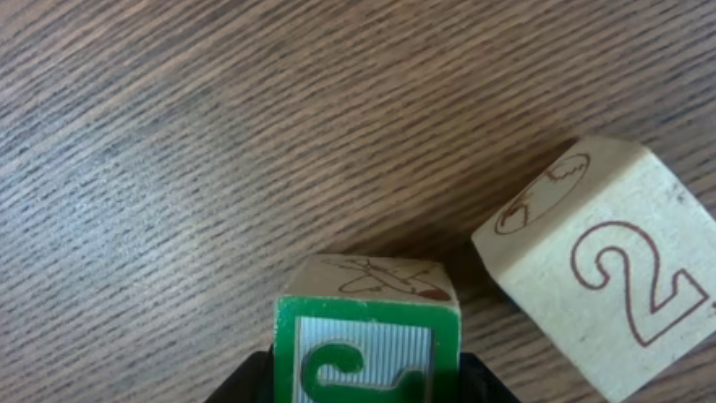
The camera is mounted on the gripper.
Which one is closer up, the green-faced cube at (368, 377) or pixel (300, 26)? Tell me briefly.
The green-faced cube at (368, 377) is closer to the camera.
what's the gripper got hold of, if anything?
a wooden block with a green-bordered face
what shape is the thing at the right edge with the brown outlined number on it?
It's a cube.
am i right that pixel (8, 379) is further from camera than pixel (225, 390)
Yes.
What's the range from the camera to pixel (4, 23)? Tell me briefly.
I'd estimate 0.114 meters.
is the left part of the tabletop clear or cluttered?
clear, nothing on it
